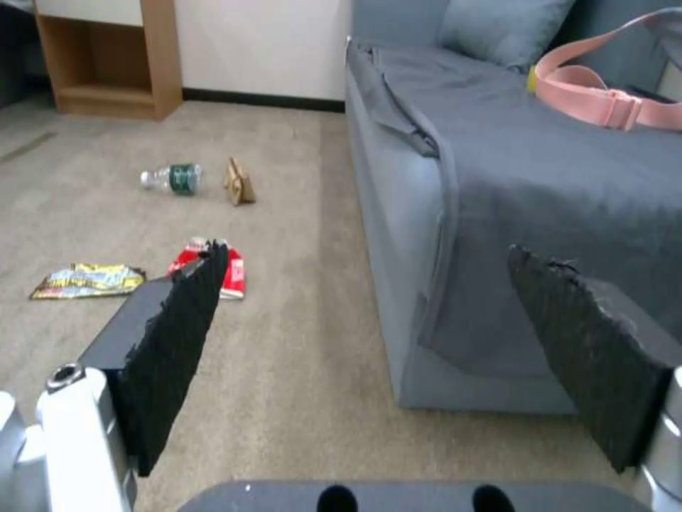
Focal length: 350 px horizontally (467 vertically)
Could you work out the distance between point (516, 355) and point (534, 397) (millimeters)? 159 millimeters or so.
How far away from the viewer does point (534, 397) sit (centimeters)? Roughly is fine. Point (534, 397) sits about 53 centimeters away.
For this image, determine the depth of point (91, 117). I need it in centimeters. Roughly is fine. Close to 141 centimeters.
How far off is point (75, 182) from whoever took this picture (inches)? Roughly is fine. Maybe 39 inches.
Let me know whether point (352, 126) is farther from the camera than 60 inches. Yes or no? No
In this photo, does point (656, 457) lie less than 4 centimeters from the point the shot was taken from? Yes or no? No
